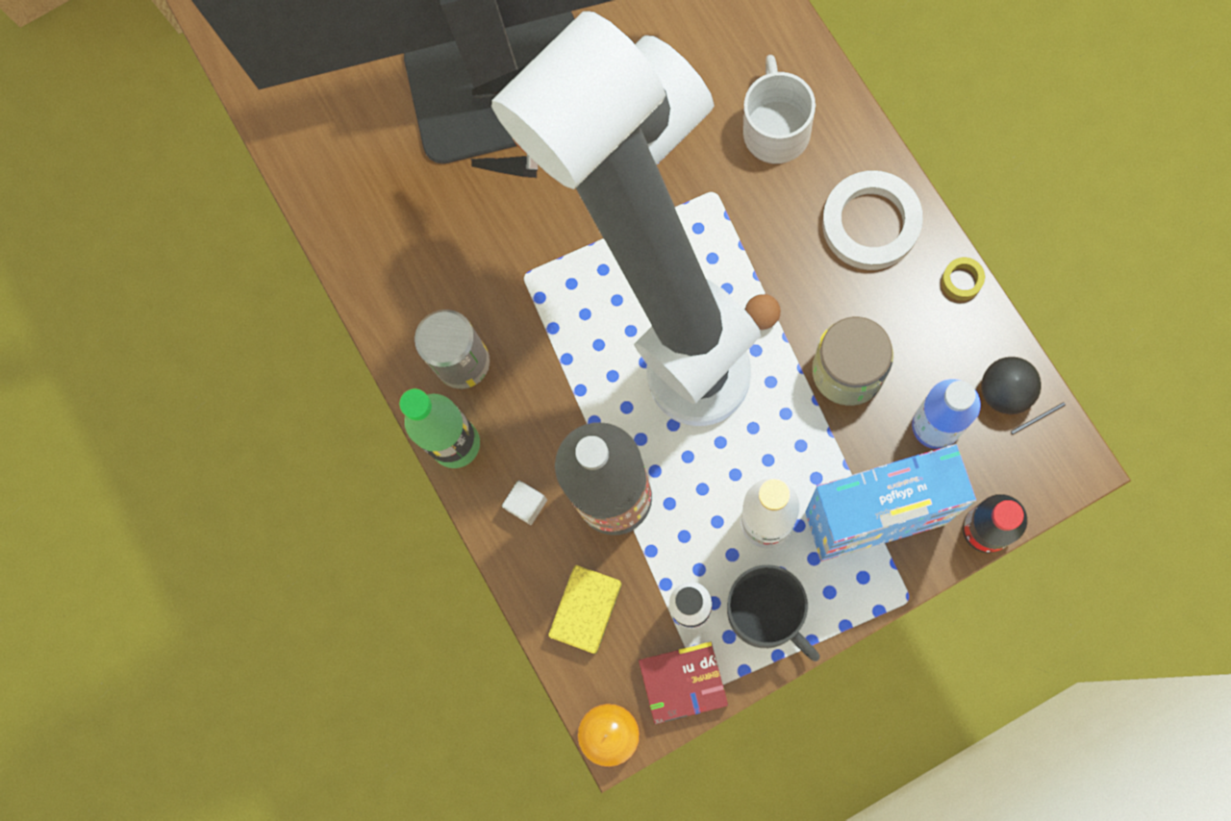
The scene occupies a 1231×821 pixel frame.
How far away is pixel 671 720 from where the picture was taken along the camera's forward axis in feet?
5.259

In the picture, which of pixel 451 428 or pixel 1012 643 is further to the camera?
pixel 1012 643

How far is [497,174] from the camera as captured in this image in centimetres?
174.9

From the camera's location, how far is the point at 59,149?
2751 millimetres

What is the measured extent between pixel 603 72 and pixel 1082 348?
169.4cm

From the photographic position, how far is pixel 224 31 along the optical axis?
4.905 feet

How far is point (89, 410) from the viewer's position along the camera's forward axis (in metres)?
2.641

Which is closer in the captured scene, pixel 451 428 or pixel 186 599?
pixel 451 428

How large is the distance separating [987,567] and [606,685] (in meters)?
1.074

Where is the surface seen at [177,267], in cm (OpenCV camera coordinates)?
(-82.7, -27.0, 268.5)

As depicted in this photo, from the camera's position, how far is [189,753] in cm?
250.0

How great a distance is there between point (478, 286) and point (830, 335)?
43.5 centimetres

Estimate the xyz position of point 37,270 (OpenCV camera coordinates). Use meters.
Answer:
(-1.100, -0.266, 2.704)

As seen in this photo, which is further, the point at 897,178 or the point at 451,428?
the point at 897,178

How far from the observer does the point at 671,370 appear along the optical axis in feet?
4.798

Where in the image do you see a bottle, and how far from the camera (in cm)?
(690, 605), 149.8 cm

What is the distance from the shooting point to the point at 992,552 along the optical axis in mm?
1610

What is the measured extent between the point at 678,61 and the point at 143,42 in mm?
1846
